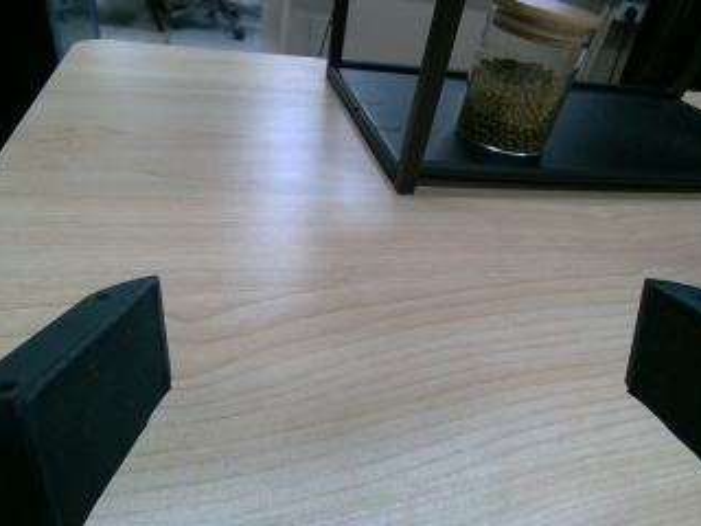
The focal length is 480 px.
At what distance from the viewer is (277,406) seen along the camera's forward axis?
0.146m

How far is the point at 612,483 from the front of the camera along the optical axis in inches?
5.59

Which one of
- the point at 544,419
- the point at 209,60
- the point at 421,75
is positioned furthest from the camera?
the point at 209,60

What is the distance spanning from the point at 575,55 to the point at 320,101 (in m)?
0.178

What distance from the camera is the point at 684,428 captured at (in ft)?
0.273

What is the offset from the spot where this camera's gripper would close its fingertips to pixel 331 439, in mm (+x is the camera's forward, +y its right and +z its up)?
(27, -16, -45)

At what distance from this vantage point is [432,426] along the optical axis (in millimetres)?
149

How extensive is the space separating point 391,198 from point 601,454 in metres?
0.158

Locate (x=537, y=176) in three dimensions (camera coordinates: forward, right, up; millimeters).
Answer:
(292, 115, 53)

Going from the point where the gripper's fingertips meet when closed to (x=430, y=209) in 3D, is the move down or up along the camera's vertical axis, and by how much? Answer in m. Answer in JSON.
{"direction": "up", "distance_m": 0.037}

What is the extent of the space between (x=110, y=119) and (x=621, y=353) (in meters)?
0.299

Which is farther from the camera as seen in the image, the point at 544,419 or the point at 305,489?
the point at 544,419

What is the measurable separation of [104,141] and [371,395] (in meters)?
0.213

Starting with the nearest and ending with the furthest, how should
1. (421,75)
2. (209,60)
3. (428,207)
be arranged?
(421,75), (428,207), (209,60)

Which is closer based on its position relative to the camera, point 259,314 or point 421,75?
point 259,314

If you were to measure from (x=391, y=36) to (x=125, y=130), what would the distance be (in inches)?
57.18

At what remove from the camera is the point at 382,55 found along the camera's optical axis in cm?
157.9

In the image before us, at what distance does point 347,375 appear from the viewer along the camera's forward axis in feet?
0.524

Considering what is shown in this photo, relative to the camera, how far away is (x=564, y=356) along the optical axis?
0.183m

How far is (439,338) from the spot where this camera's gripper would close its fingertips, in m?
0.074

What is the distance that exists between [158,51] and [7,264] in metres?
0.292

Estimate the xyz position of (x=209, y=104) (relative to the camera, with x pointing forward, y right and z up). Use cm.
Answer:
(33.0, -9.8, 11.0)

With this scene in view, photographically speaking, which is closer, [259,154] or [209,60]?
[259,154]

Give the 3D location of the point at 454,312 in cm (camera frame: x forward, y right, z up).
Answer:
(19.4, 4.2, -2.0)

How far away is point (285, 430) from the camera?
14.0cm

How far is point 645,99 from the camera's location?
48.4 cm

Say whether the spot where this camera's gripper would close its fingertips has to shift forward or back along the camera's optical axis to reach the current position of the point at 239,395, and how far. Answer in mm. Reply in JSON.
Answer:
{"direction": "forward", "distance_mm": 34}
